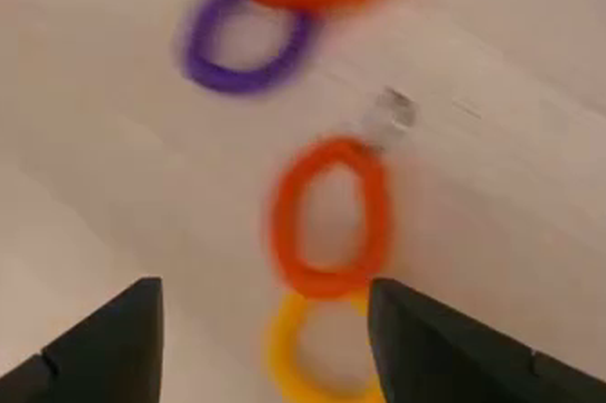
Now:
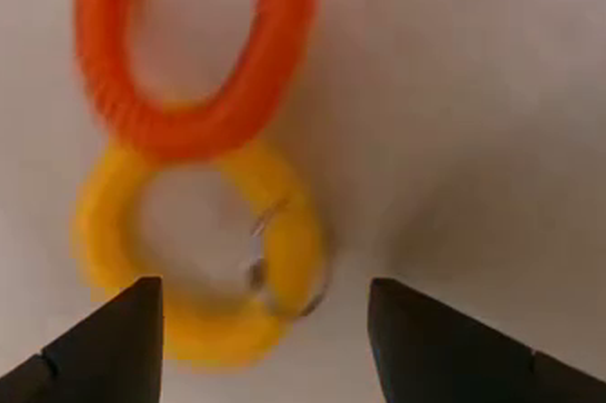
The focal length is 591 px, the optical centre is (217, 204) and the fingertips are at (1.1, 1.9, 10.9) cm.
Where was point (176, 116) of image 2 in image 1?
[323, 277]
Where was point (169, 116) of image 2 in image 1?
[316, 271]
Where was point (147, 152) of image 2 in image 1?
[303, 291]
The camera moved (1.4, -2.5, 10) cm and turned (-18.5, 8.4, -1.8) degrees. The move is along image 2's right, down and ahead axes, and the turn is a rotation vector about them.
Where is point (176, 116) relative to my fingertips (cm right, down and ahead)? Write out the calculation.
Match in image 1: (323, 277)
Lens distortion: small
With the camera's turn undone = (323, 277) rotated by (18.5, -8.4, 1.8) degrees = (236, 86)
Disparity in x = 236 − 176 = 60 px
Pixels from centre = 236 − 217 = 19 px
Depth = (focal length × move right − pixels from centre × move ahead) ÷ disparity = (591 × 1.4 − 19 × 10) ÷ 60 = (827.4 − 190) ÷ 60 = 637.4 ÷ 60 = 10.6 cm
Right of the camera = (x − centre x) × depth ÷ focal length = (176 − 217) × 10.6 ÷ 591 = -0.7 cm
Down from the camera = (y − centre y) × depth ÷ focal length = (116 − 204) × 10.6 ÷ 591 = -1.6 cm
From the fingertips = (right, down, depth) − fingertips = (-0.7, -1.6, 10.6) − (1.1, 1.9, 10.9) = (-1.8, -3.5, -0.3) cm
If I closed now, would that point be between the fingertips? no
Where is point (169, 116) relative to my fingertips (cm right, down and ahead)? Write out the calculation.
Match in image 1: (316, 271)
Lens distortion: small
With the camera's turn undone = (316, 271) rotated by (18.5, -8.4, 1.8) degrees = (229, 80)
Disparity in x = 229 − 169 = 60 px
Pixels from centre = 229 − 217 = 12 px
Depth = (focal length × move right − pixels from centre × move ahead) ÷ disparity = (591 × 1.4 − 12 × 10) ÷ 60 = (827.4 − 120) ÷ 60 = 707.4 ÷ 60 = 11.8 cm
Right of the camera = (x − centre x) × depth ÷ focal length = (169 − 217) × 11.8 ÷ 591 = -1.0 cm
Down from the camera = (y − centre y) × depth ÷ focal length = (116 − 204) × 11.8 ÷ 591 = -1.8 cm
From the fingertips = (right, down, depth) − fingertips = (-1.0, -1.8, 11.8) − (1.1, 1.9, 10.9) = (-2.1, -3.7, 0.9) cm
If I closed now, would that point be between the fingertips? no
